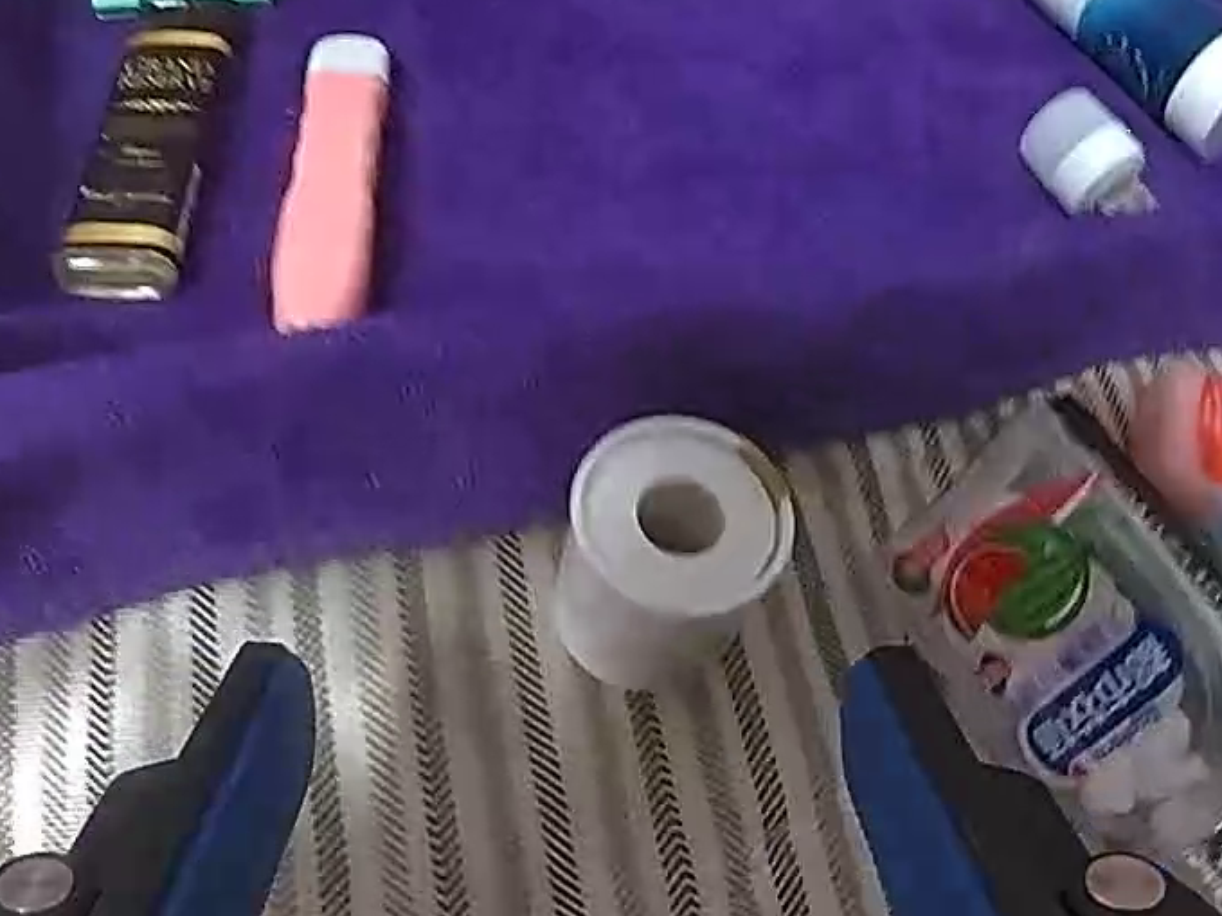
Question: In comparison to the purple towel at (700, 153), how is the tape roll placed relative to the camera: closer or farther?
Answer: closer

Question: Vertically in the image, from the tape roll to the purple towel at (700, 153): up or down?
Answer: up

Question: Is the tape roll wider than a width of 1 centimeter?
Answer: yes

